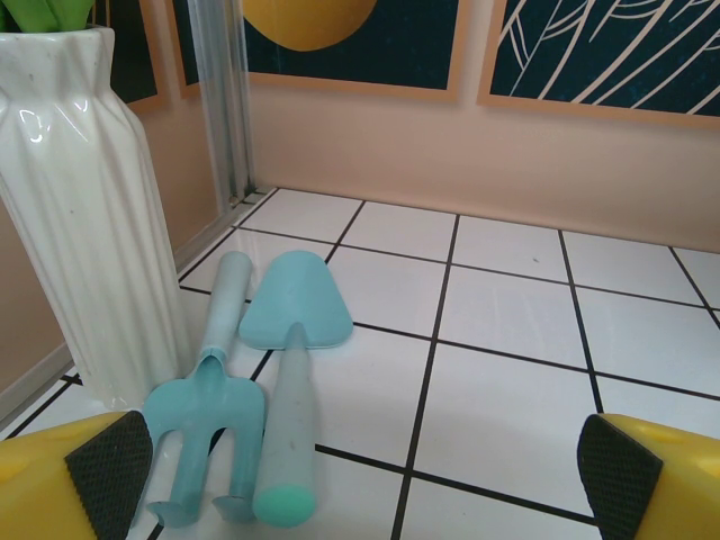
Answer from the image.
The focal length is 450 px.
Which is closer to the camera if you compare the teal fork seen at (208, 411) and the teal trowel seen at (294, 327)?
The teal fork, I think.
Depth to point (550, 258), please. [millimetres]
Point (550, 258) sits about 394 millimetres away.
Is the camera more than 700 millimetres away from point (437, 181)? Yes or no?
No.
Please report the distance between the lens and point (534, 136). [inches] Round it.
Roughly 17 inches from the viewpoint.
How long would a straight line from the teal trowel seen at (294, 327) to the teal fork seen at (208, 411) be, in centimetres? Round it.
8 centimetres
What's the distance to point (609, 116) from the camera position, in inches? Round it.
The camera is 16 inches from point (609, 116).
